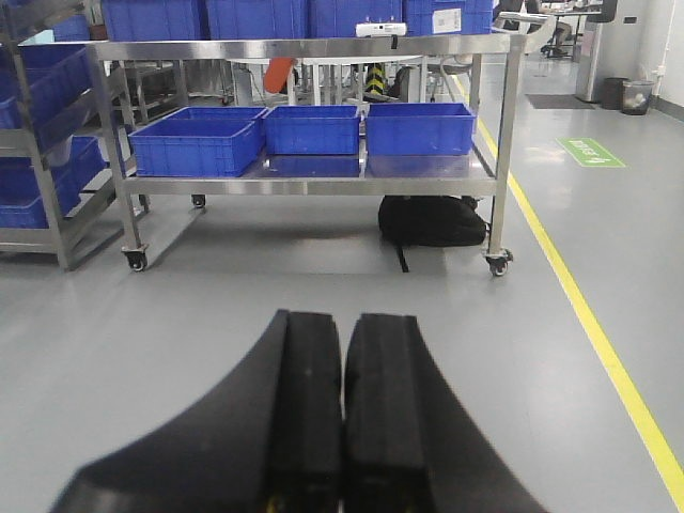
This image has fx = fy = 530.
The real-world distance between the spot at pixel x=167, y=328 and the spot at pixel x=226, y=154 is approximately 0.62 meters.
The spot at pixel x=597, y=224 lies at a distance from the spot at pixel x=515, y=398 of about 1.38 meters.
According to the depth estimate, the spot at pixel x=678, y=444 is 1.15 meters from the camera.
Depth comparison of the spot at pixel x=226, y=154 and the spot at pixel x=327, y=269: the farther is the spot at pixel x=327, y=269.
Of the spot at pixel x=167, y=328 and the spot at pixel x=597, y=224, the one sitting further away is the spot at pixel x=597, y=224.
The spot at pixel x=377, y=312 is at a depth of 1.92 meters.
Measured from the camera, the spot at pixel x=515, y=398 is 1.47 meters away.
